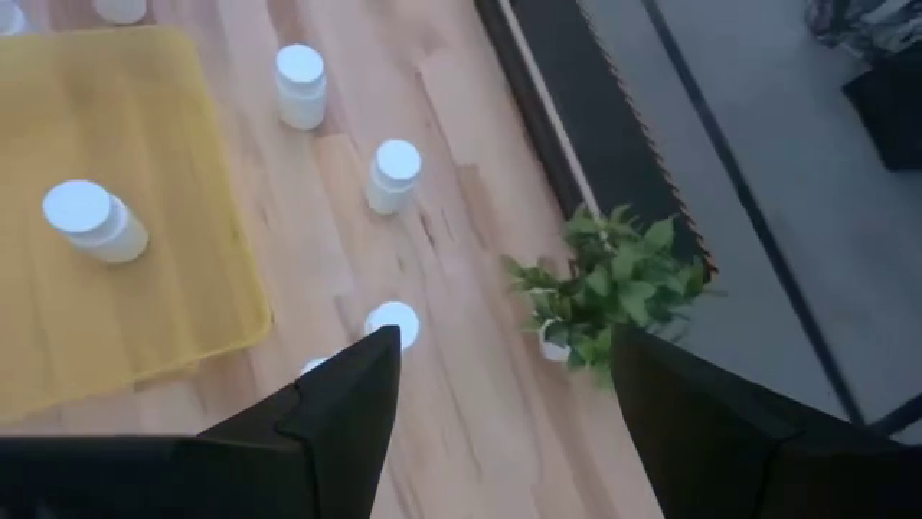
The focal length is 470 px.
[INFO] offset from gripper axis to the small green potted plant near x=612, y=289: 93 mm right, 76 mm down
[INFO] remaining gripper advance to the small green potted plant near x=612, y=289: 205 mm
